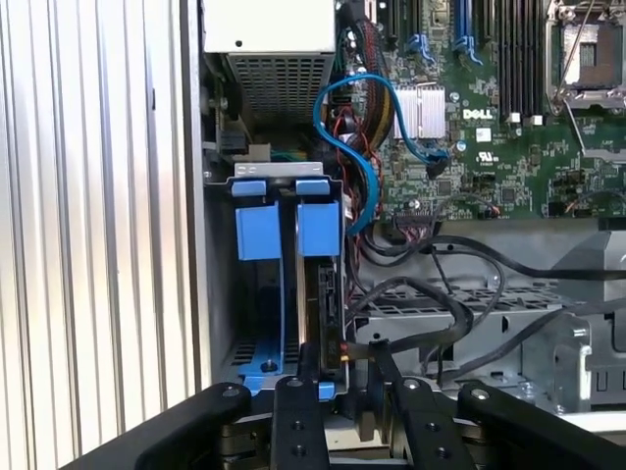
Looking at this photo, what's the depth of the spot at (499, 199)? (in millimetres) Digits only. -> 344
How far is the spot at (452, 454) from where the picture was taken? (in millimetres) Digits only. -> 80
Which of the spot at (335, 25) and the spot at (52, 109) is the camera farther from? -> spot at (52, 109)
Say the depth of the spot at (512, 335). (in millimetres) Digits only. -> 264
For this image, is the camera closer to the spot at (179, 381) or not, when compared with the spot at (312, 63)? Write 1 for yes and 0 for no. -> 0
